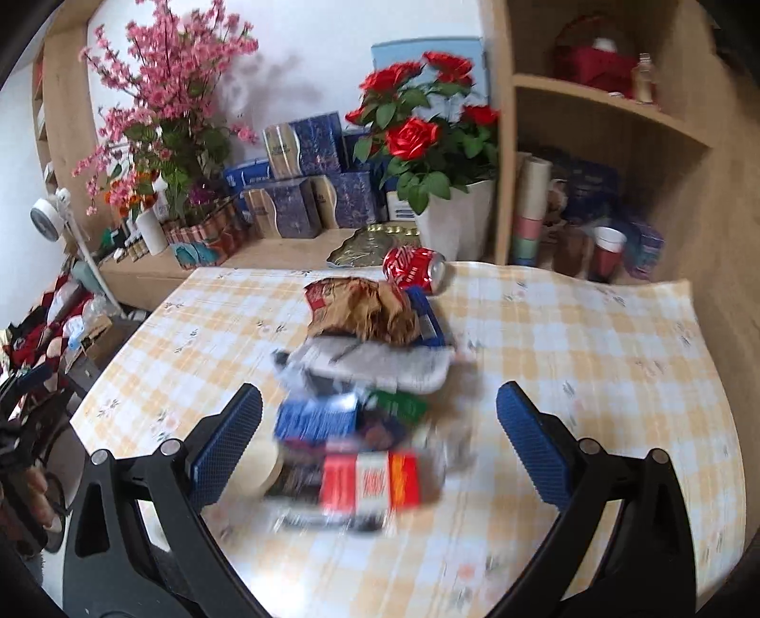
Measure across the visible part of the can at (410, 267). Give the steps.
Physical size ≈ 10.5 cm
Edges: (383, 262), (444, 274)
Size in the image = √((444 - 383)² + (274 - 262)²) = 62 px
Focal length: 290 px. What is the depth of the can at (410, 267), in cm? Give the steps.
Distance from the camera = focal length · physical size / size in the image = 290 · 10.5 / 62 = 49.1 cm
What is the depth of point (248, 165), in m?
0.816
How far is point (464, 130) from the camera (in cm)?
40.8
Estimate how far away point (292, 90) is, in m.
0.699
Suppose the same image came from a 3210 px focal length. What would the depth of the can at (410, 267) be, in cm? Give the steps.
Distance from the camera = focal length · physical size / size in the image = 3210 · 10.5 / 62 = 543.6 cm
